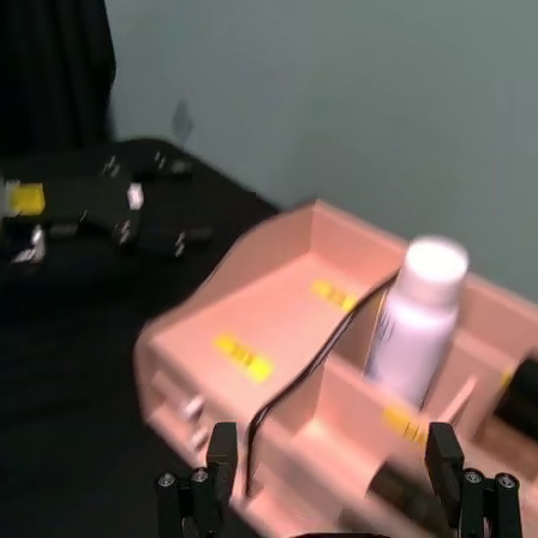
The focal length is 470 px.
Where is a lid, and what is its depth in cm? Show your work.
Location: (435, 267)
Opposite edges: (404, 261), (462, 280)
Size in pixels = sqrt((462 - 404)^2 + (280 - 261)^2) = 61 px
Physical size: about 3.2 cm
Depth = focal length * physical size / size in pixels = 470 * 3.2 / 61 = 24.7 cm
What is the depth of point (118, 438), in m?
0.358
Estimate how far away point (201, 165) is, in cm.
79.1
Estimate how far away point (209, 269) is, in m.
0.553
